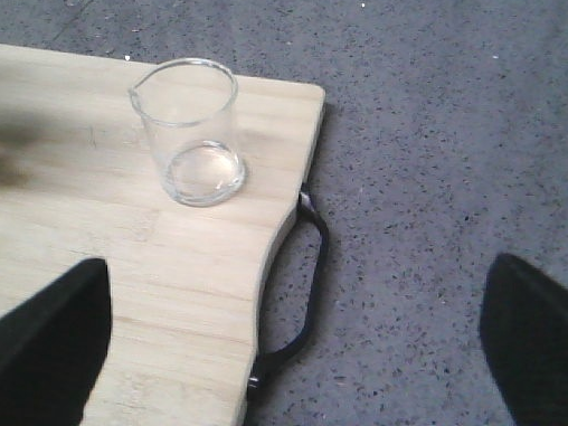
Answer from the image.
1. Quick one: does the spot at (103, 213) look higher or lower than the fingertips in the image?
higher
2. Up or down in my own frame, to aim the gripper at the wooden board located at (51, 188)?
down
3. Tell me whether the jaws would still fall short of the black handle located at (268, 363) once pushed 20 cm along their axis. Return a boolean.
false
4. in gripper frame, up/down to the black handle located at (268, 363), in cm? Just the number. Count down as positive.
9.2
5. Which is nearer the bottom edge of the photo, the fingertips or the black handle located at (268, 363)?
the black handle located at (268, 363)
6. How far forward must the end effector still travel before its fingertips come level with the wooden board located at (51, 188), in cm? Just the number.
16.4
